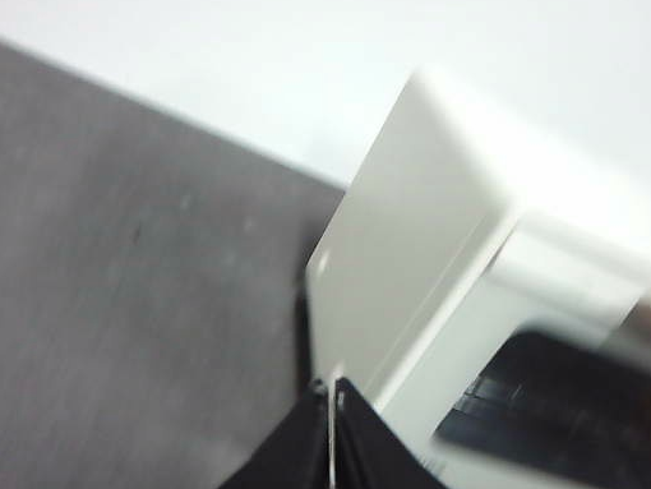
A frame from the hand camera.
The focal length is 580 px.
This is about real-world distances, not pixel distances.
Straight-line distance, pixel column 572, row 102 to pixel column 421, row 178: 48.4cm.
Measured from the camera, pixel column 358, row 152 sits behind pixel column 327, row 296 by 33.2cm.
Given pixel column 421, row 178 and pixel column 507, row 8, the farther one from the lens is pixel column 507, row 8.
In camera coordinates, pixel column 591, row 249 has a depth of 24.4cm.
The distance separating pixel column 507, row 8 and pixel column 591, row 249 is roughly 49.0cm.
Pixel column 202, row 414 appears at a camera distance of 34.0cm.
